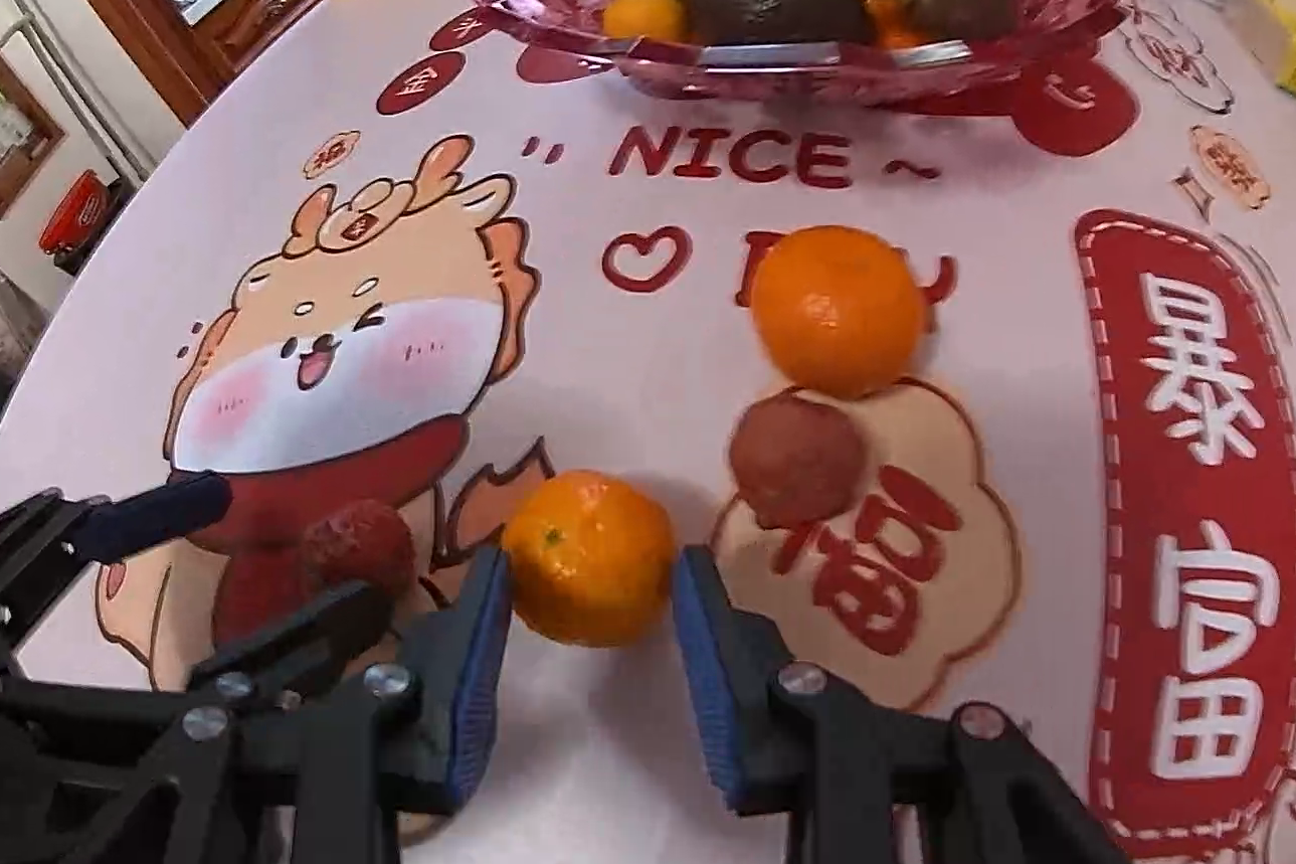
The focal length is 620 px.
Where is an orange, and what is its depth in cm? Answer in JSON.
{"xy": [590, 547], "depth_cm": 12.0}
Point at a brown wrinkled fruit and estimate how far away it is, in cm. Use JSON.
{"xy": [797, 457], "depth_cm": 12.7}
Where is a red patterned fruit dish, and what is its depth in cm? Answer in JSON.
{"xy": [730, 70], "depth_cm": 13.9}
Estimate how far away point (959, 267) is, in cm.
16.5
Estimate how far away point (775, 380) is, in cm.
16.5
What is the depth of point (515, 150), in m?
0.25
